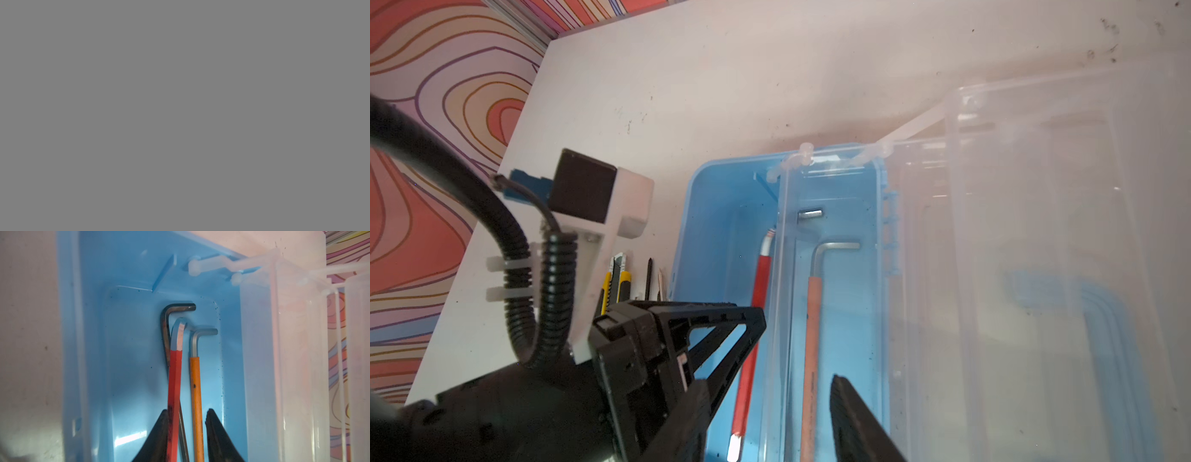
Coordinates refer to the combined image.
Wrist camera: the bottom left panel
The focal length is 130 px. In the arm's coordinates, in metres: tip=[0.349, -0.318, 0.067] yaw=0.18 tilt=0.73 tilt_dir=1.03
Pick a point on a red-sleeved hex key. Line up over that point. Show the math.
Red-sleeved hex key: at (174, 383)
Where the gripper would land: (160, 397)
Error right in the picture ≈ -0.008 m, ignoring height (the point only appears right of the landing spot because of the viewpoint)
Error up in the picture ≈ 0.025 m
Picture right, in the arm's axes = (cos(yaw), sin(yaw)) = (cos(0.18), sin(0.18)) = (0.984, 0.179)
Picture up, in the arm's axes = (-sin(yaw), cos(yaw)) = (-0.179, 0.984)
Move = error right × picture right + error up × picture up = -0.008 × (0.984, 0.179) + 0.025 × (-0.179, 0.984) = (-0.012, 0.023) m
New position = tip + move = (0.349, -0.318) + (-0.012, 0.023) = (0.337, -0.295) m
Length of the move = √((-0.012)² + 0.023²) = 0.026 m
Lined up before the move (within 0.02 m)? 0.026 ≥ 0.02, so no
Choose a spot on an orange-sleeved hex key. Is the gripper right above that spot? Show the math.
Orange-sleeved hex key: at (195, 390)
Where the gripper would land: (160, 397)
Error right in the picture ≈ 0.040 m
Error up in the picture ≈ 0.003 m
Picture right, in the arm's axes = (cos(yaw), sin(yaw)) = (cos(0.18), sin(0.18)) = (0.984, 0.179)
Picture up, in the arm's axes = (-sin(yaw), cos(yaw)) = (-0.179, 0.984)
Move = error right × picture right + error up × picture up = 0.040 × (0.984, 0.179) + 0.003 × (-0.179, 0.984) = (0.039, 0.010) m
New position = tip + move = (0.349, -0.318) + (0.039, 0.010) = (0.388, -0.308) m
Length of the move = √(0.039² + 0.010²) = 0.040 m
Lined up (within 0.02 m)? 0.040 ≥ 0.02, so no
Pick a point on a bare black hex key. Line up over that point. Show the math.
Bare black hex key: at (166, 326)
Where the gripper would land: (160, 397)
Error right in the picture ≈ 0.003 m
Error up in the picture ≈ 0.071 m
Picture right, in the arm's axes = (cos(yaw), sin(yaw)) = (cos(0.18), sin(0.18)) = (0.984, 0.179)
Picture up, in the arm's axes = (-sin(yaw), cos(yaw)) = (-0.179, 0.984)
Move = error right × picture right + error up × picture up = 0.003 × (0.984, 0.179) + 0.071 × (-0.179, 0.984) = (-0.010, 0.070) m
New position = tip + move = (0.349, -0.318) + (-0.010, 0.070) = (0.339, -0.248) m
Length of the move = √((-0.010)² + 0.070²) = 0.071 m
Lined up before the move (within 0.02 m)? 0.071 ≥ 0.02, so no
